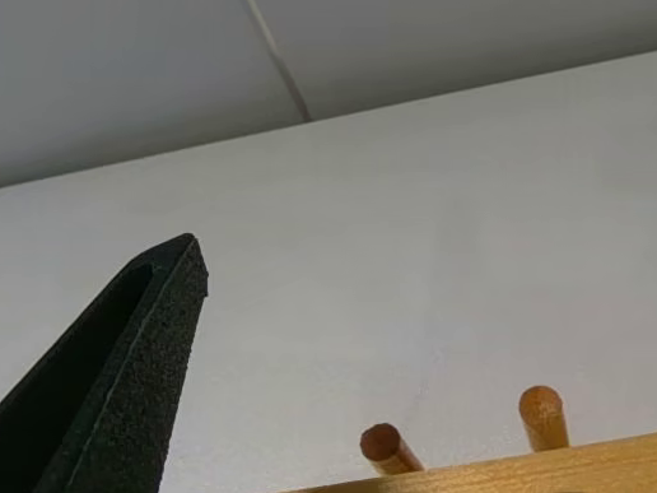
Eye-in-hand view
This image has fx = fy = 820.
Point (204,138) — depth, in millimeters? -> 350 mm
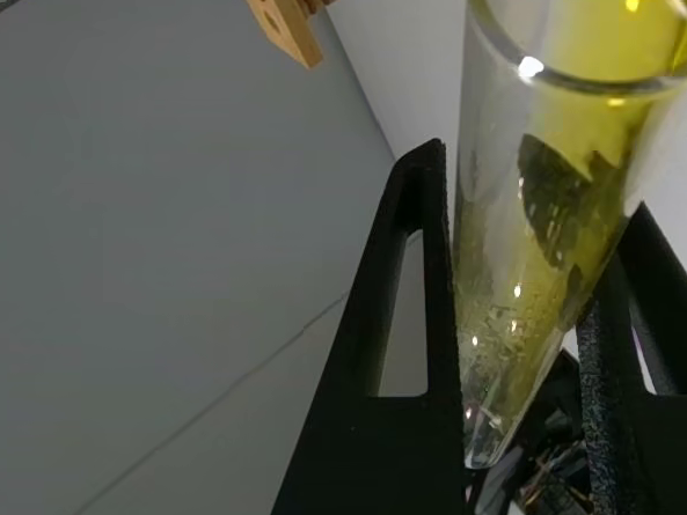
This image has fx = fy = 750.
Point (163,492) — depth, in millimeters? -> 794 mm
